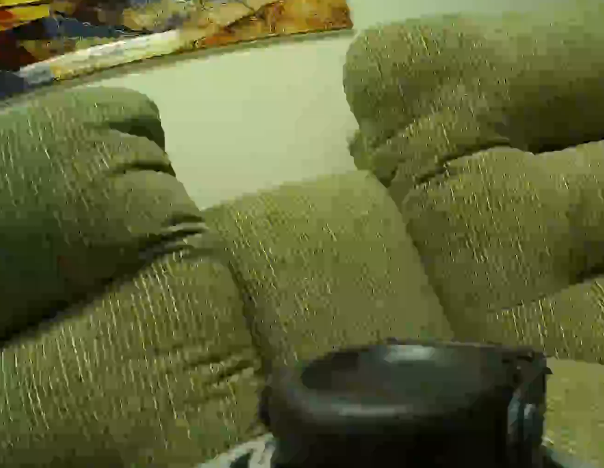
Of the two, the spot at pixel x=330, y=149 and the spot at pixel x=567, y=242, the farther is the spot at pixel x=330, y=149.
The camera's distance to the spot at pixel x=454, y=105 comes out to 63.8 cm.
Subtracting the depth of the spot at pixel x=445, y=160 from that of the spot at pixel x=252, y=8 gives 35.8 cm.
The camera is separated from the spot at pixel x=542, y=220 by 57.7 cm.
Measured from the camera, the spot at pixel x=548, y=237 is 57.3 cm away.
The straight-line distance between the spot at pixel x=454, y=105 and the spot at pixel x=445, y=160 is 7.9 cm.
